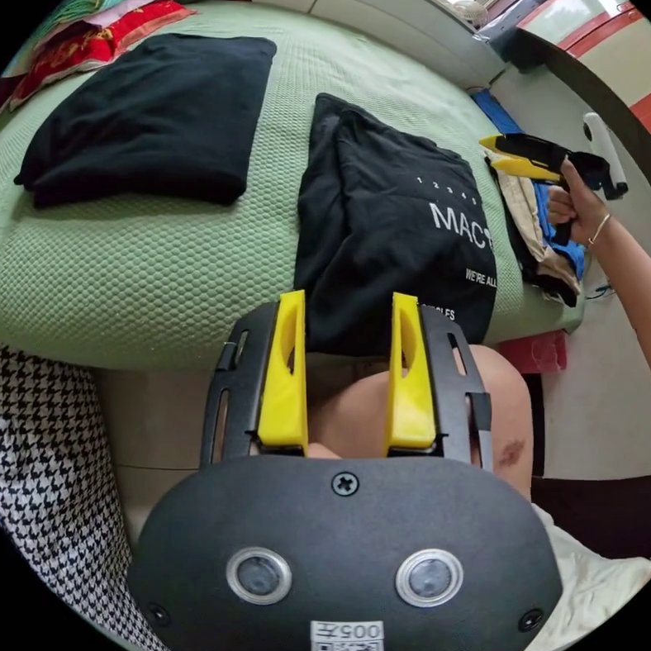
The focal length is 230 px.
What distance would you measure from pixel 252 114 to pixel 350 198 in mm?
168

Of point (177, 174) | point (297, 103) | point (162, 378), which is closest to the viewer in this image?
point (177, 174)

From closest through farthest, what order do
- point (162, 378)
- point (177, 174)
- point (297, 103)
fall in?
1. point (177, 174)
2. point (297, 103)
3. point (162, 378)

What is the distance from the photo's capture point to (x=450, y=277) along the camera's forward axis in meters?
0.288

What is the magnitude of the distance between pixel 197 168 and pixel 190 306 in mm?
138

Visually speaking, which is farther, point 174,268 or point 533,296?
point 533,296

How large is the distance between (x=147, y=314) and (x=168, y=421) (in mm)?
581

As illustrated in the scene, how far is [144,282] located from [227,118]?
0.202m

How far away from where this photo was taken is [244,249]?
21.8 cm

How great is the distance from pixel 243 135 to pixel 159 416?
0.733 meters

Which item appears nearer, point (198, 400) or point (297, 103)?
point (297, 103)

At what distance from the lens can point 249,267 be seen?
219mm

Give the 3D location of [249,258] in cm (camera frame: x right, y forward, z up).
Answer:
(-7.7, 21.9, 6.5)

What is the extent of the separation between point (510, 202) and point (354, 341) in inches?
21.97

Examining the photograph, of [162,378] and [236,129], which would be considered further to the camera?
[162,378]

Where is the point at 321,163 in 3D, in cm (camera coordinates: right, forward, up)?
(-0.9, 25.3, 20.5)

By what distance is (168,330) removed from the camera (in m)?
0.198

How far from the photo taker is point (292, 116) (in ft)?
0.852

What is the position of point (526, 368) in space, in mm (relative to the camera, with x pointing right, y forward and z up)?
(1150, 1019, -276)

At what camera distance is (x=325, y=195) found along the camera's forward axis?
0.825 feet

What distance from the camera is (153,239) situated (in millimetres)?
184

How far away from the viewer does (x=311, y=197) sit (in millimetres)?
244

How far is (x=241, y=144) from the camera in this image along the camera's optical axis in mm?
200
